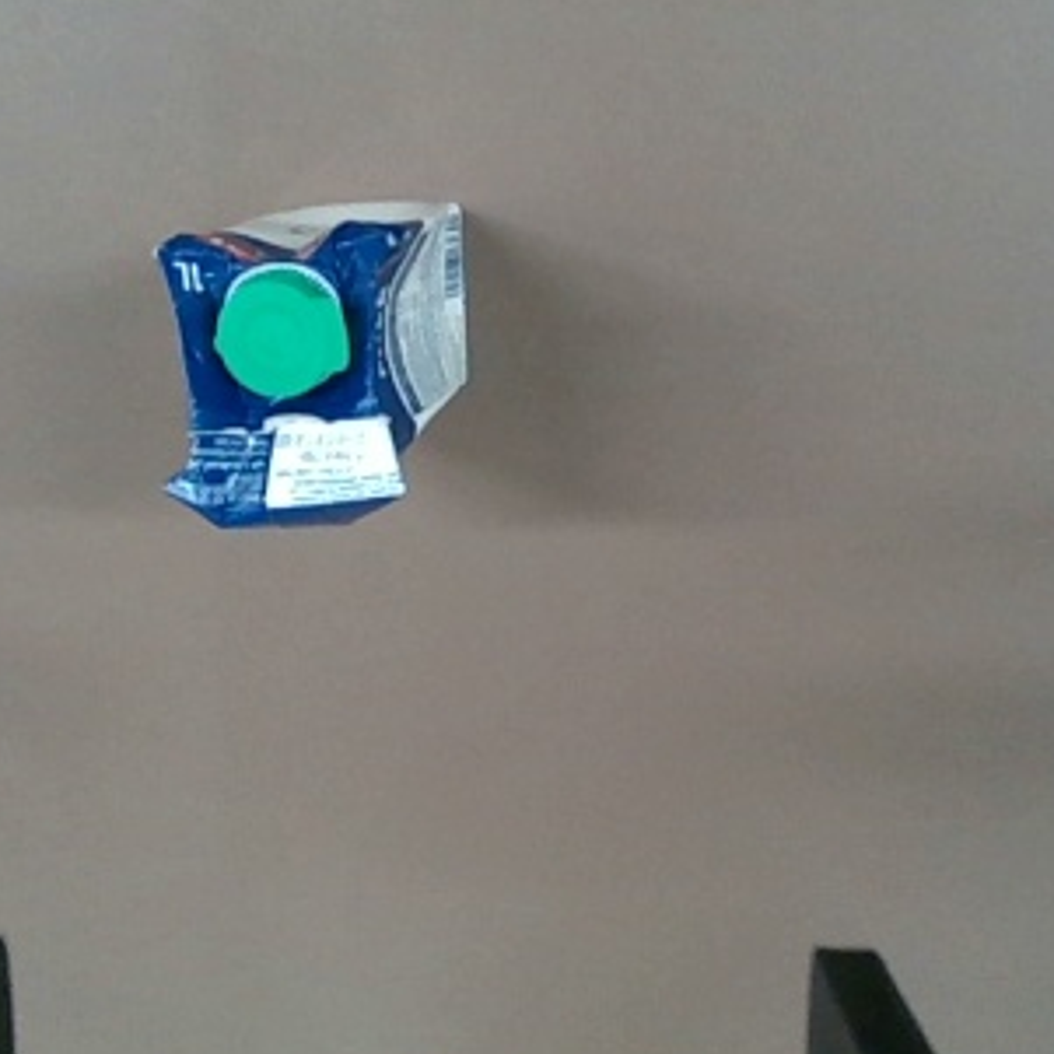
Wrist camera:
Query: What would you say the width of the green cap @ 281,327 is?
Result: About 3.4 centimeters
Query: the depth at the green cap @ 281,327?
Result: About 34.0 centimeters
